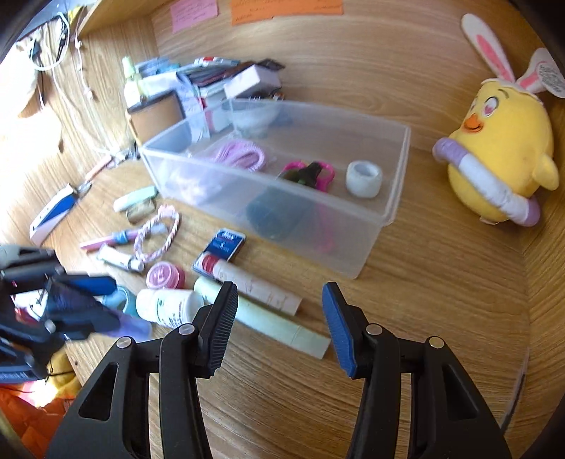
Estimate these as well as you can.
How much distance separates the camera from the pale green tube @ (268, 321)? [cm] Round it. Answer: 13 centimetres
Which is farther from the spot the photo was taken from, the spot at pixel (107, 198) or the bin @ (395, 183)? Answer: The spot at pixel (107, 198)
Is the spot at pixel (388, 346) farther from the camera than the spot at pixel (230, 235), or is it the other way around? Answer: The spot at pixel (230, 235)
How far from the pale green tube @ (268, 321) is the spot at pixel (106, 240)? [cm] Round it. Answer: 22 centimetres
